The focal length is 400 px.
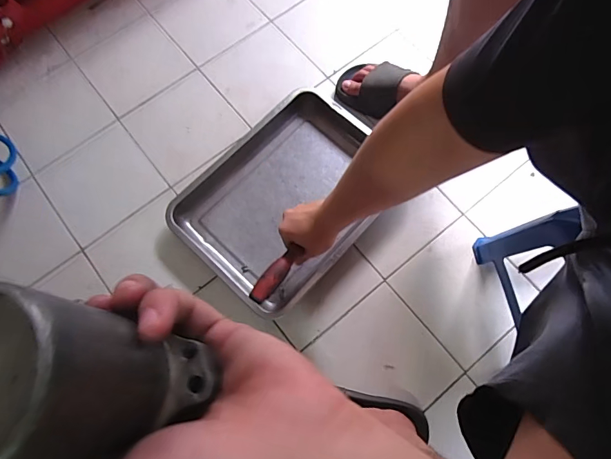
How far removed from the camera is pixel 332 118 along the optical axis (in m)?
0.791

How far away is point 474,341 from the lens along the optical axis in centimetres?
68.7

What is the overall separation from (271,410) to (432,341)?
2.017 feet

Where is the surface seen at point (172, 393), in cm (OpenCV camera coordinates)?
(-5.1, 6.3, 15.5)

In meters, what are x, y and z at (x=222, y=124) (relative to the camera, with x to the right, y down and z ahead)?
(-0.170, -0.214, 0.826)

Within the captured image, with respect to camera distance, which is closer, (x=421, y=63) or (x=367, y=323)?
(x=367, y=323)

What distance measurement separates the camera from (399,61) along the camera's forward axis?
84.7 cm

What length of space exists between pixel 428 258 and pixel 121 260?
561 mm

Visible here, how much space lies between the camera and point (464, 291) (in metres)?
0.716

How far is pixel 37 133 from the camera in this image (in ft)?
2.687

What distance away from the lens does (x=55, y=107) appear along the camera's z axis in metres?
0.846

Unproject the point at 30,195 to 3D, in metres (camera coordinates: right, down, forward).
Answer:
(-0.540, -0.068, 0.792)

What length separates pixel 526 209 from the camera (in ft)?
2.405

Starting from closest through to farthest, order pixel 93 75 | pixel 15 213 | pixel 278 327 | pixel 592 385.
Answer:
pixel 592 385, pixel 278 327, pixel 15 213, pixel 93 75

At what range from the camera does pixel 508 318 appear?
27.24 inches

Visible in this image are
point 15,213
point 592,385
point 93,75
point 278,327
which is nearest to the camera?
point 592,385

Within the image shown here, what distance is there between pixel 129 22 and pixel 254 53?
11.77 inches

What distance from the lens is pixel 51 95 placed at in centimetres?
85.1

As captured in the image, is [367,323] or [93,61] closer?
[367,323]

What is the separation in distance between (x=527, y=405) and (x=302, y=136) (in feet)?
2.015

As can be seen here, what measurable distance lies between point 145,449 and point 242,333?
0.055 m

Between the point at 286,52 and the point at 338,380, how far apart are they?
67.3 cm

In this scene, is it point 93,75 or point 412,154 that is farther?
point 93,75
